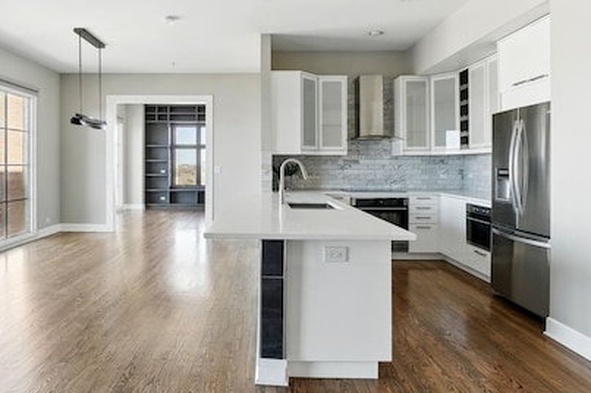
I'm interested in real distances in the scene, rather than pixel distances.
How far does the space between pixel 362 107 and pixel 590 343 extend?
11.7 ft

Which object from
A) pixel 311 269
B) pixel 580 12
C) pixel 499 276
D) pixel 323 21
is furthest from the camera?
pixel 323 21

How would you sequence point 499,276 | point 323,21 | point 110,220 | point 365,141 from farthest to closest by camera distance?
1. point 110,220
2. point 365,141
3. point 323,21
4. point 499,276

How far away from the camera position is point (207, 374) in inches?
97.1

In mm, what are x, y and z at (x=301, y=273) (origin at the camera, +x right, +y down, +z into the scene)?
(22, 409, 2417)

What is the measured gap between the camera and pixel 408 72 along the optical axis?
20.1 feet

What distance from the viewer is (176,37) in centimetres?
522

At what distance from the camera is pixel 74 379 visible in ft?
7.67

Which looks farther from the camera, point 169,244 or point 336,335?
point 169,244

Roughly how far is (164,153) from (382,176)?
723cm

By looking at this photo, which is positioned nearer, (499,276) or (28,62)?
(499,276)

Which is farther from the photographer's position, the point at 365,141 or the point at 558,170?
the point at 365,141

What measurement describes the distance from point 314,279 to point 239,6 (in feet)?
9.85

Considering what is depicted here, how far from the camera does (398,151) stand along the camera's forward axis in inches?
230

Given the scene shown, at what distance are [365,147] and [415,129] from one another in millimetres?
684

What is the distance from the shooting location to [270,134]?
539 cm

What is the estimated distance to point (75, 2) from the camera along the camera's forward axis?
155 inches

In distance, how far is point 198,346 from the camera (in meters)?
2.84

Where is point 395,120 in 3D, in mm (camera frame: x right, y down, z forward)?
(1254, -978, 5805)

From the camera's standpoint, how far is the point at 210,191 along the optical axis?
737 cm

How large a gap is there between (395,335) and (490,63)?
2878mm

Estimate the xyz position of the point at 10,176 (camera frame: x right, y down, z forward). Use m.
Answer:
(-4.14, -0.28, 6.01)

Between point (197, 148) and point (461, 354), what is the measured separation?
9730 mm
